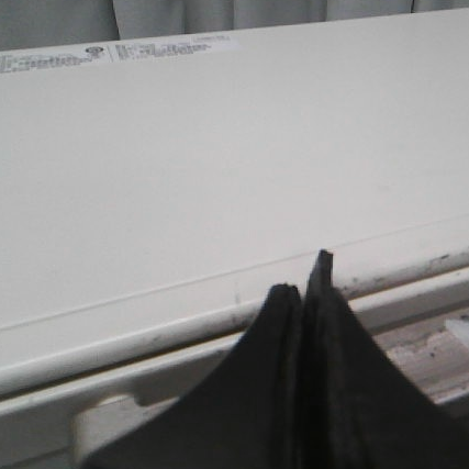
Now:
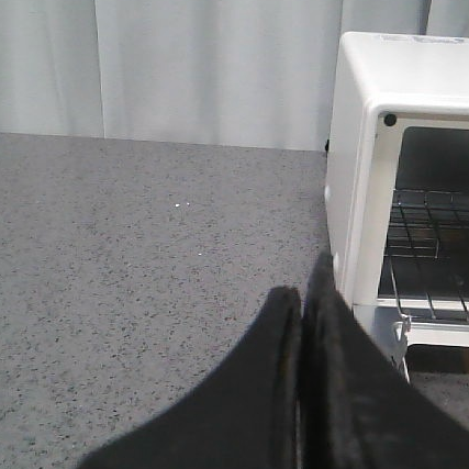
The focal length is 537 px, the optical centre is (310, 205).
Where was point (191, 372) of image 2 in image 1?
out of view
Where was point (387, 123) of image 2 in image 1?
out of view
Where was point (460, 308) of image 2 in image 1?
out of view
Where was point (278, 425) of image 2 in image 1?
on the gripper
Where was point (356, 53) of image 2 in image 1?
out of view
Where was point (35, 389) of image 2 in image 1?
out of view
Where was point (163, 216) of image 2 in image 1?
out of view
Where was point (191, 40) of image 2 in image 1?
out of view
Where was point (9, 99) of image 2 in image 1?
out of view
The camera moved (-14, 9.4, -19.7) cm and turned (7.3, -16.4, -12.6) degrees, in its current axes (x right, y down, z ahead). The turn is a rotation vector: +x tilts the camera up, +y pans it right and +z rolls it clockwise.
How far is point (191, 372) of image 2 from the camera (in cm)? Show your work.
Same point in image 1: out of view, so can't triangulate
Depth ≈ 39.3 cm
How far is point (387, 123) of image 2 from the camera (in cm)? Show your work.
Same point in image 1: out of view, so can't triangulate
Depth ≈ 33.5 cm
